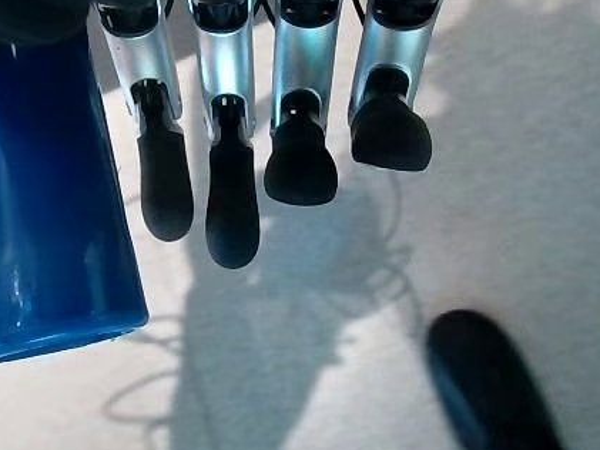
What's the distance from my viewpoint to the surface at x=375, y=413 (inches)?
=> Somewhere near 16.1 inches.
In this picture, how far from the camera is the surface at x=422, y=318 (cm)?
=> It's 40.7 centimetres away.
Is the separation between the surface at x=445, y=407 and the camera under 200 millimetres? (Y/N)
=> N
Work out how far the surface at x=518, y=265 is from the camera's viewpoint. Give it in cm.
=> That's 39.8 centimetres.
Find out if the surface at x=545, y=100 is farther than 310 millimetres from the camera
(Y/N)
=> Y
